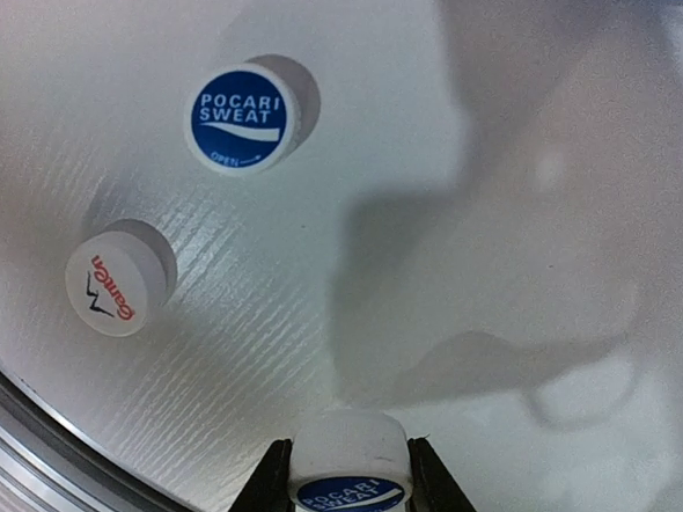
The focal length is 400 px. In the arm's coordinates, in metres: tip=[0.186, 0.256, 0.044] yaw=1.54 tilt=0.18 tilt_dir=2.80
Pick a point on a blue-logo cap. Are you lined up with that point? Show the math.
Blue-logo cap: at (357, 496)
Where the gripper would land: (349, 458)
Offset right in the picture ≈ 0.001 m
Offset up in the picture ≈ 0.002 m
Picture right, in the arm's axes = (cos(yaw), sin(yaw)) = (cos(1.54), sin(1.54)) = (0.031, 1.000)
Picture up, in the arm's axes = (-sin(yaw), cos(yaw)) = (-1.000, 0.031)
Move = offset right × picture right + offset up × picture up = 0.001 × (0.031, 1.000) + 0.002 × (-1.000, 0.031) = (-0.002, 0.001) m
Target = tip + move = (0.186, 0.256) + (-0.002, 0.001) = (0.184, 0.257) m
Length of the move = √((-0.002)² + 0.001²) = 0.002 m
Lined up (within 0.02 m)? 0.002 < 0.02, so yes
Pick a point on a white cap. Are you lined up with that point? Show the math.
White cap: at (117, 282)
Where the gripper would land: (349, 458)
Offset right in the picture ≈ -0.065 m
Offset up in the picture ≈ 0.042 m
Picture right, in the arm's axes = (cos(yaw), sin(yaw)) = (cos(1.54), sin(1.54)) = (0.031, 1.000)
Picture up, in the arm's axes = (-sin(yaw), cos(yaw)) = (-1.000, 0.031)
Move = offset right × picture right + offset up × picture up = -0.065 × (0.031, 1.000) + 0.042 × (-1.000, 0.031) = (-0.044, -0.064) m
Target = tip + move = (0.186, 0.256) + (-0.044, -0.064) = (0.142, 0.192) m
Length of the move = √((-0.044)² + (-0.064)²) = 0.078 m
Lined up (within 0.02 m)? 0.078 ≥ 0.02, so no
